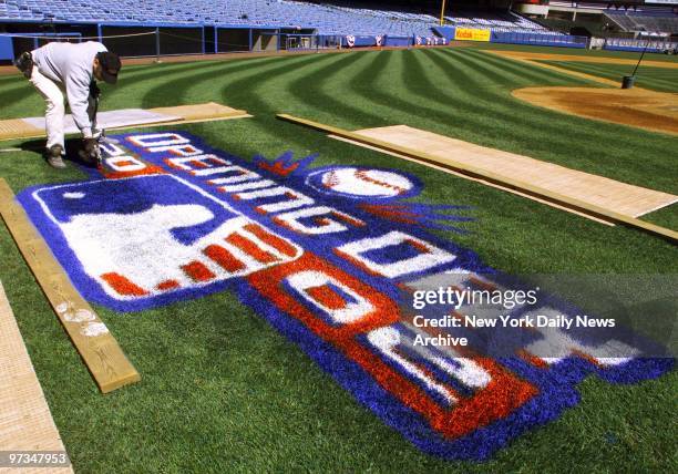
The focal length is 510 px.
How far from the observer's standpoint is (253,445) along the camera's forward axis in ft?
8.61

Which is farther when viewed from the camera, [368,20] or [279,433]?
[368,20]

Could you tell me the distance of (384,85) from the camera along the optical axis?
51.5 feet

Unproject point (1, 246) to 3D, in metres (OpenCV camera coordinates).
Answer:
(-3.06, 0.09, 4.61)

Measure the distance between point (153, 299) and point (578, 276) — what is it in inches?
142

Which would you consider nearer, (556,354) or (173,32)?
(556,354)

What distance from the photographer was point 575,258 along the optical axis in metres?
4.80

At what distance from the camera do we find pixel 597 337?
3.66 metres

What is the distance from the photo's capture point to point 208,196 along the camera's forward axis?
6070mm

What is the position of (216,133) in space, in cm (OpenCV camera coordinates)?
(-215, -182, 892)

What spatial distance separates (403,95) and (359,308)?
36.6 feet

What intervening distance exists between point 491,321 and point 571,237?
6.77 ft

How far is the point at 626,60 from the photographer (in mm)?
39594

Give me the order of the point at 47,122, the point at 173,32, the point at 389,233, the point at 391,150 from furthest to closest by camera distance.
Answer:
the point at 173,32 → the point at 391,150 → the point at 47,122 → the point at 389,233

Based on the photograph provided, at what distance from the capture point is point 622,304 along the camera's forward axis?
4.10 metres

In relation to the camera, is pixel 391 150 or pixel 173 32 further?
pixel 173 32

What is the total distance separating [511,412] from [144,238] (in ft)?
12.0

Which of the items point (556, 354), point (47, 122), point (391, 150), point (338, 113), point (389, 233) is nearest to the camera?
point (556, 354)

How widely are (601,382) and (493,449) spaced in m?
1.01

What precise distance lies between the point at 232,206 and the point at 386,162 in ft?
9.27

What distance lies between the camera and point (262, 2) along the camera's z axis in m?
39.6

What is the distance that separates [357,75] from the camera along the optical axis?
17.9m

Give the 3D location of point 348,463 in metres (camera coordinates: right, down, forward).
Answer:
(0.05, 1.13, 2.54)
